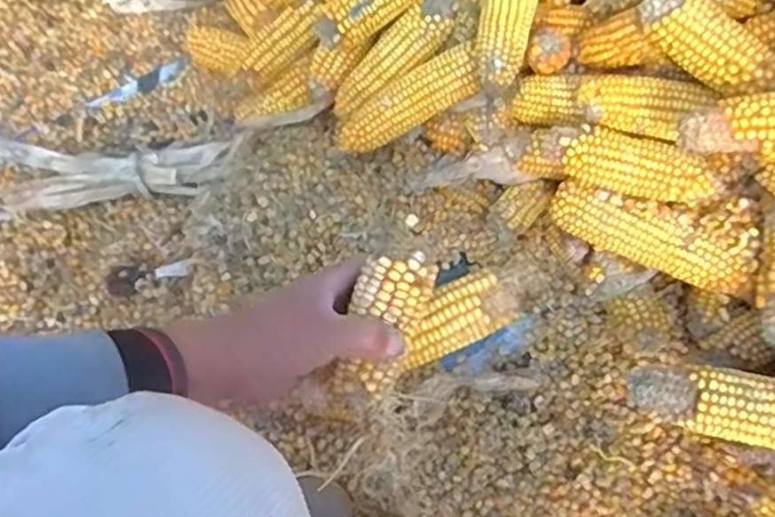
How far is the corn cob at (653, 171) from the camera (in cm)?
58.3
